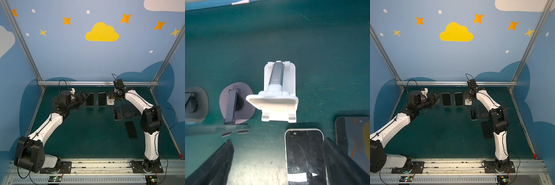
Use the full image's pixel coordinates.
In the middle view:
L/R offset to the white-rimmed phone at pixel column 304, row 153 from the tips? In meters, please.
My estimate is 0.056 meters right.
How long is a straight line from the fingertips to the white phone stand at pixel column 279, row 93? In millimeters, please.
58 millimeters, roughly.
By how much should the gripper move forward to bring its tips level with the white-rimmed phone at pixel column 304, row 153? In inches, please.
Close to 2.4 inches.
